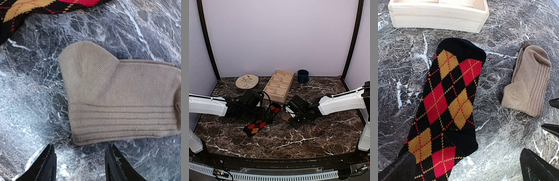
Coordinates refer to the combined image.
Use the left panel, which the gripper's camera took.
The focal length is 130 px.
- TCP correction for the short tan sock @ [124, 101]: Right: 1.6in; up: 1.1in
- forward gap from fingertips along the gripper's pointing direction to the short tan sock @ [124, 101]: 1.5in
